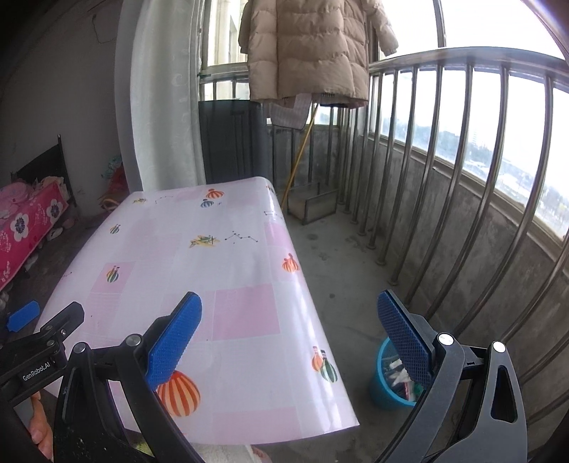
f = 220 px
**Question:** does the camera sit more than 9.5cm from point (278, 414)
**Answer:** yes

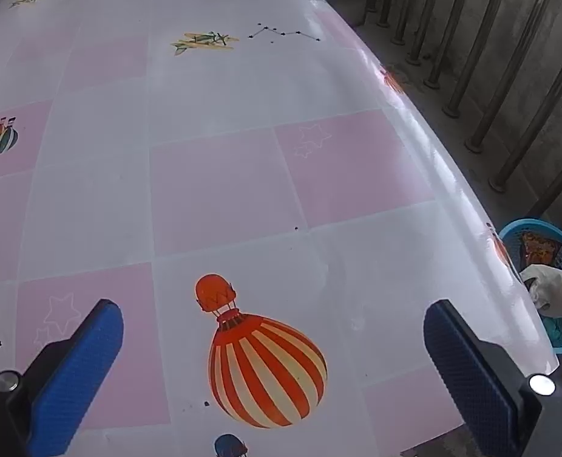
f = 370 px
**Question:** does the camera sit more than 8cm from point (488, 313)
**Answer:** yes

